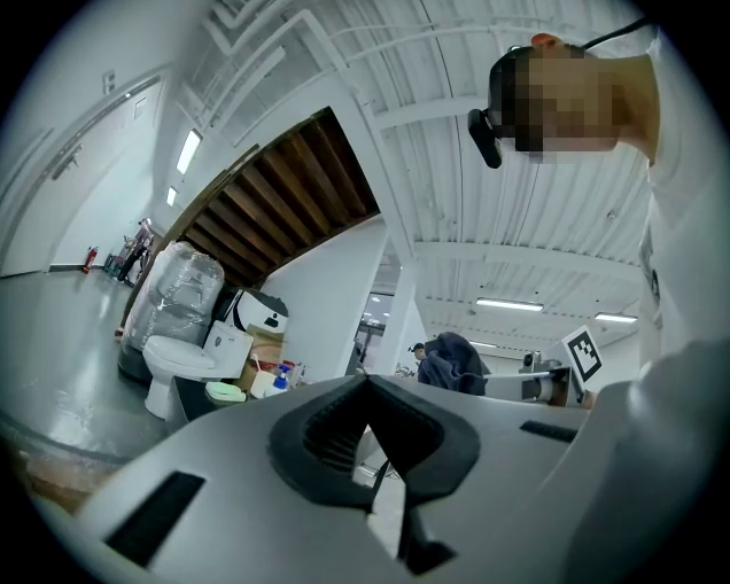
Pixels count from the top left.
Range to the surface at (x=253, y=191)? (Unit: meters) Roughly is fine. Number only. 1.50
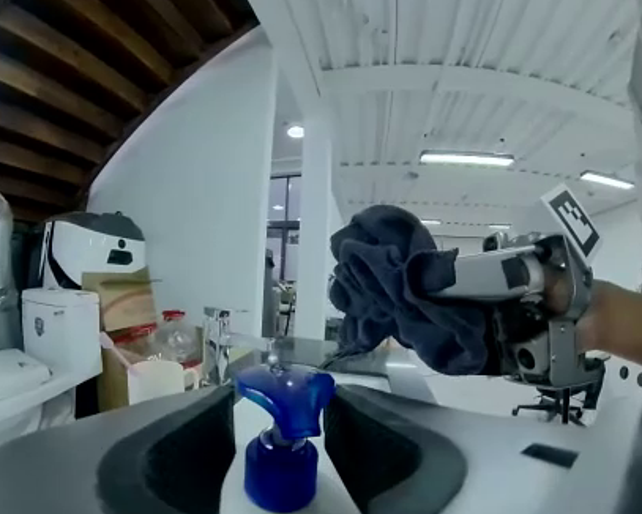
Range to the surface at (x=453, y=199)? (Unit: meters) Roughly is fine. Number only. 4.85
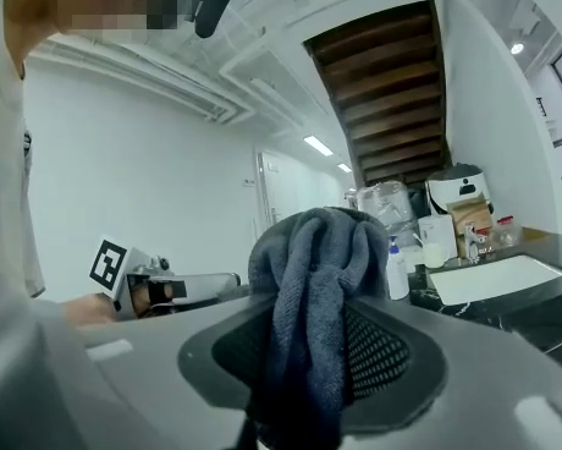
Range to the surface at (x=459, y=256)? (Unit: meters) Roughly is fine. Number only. 0.99
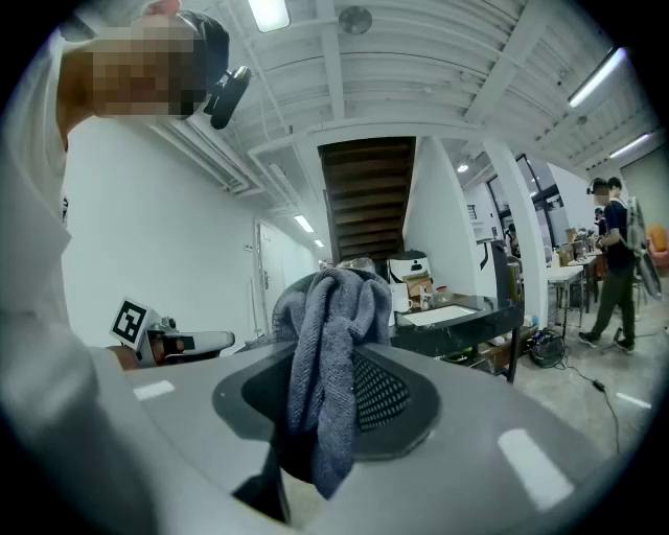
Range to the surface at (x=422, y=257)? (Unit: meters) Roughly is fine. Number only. 1.99
